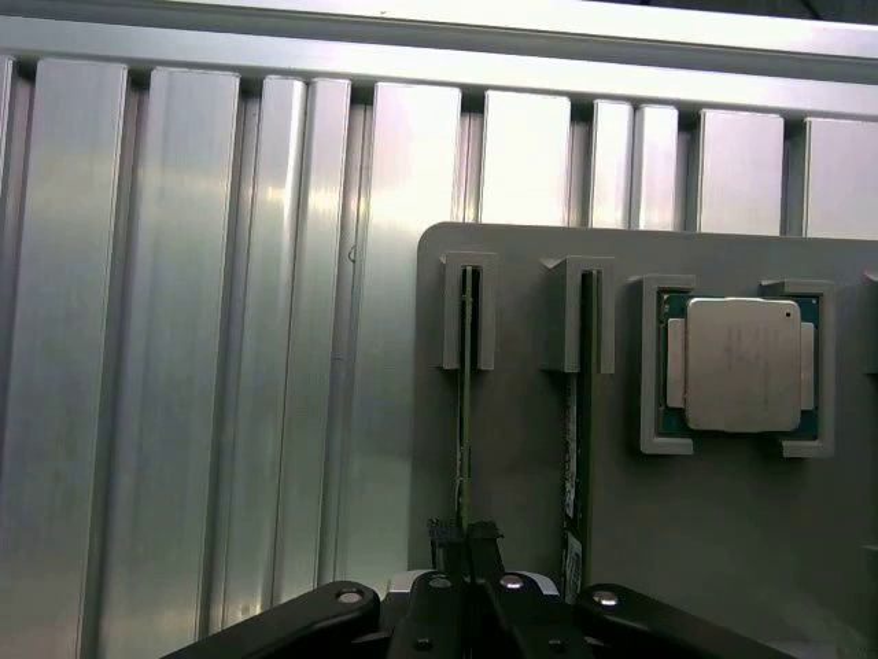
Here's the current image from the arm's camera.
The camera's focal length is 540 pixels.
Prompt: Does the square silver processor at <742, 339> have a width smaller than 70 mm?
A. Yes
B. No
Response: A.

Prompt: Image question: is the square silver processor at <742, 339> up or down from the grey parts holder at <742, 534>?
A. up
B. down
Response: A.

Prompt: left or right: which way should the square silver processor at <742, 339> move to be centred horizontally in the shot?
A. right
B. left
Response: B.

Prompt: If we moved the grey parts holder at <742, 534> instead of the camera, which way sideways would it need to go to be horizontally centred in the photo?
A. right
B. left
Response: B.

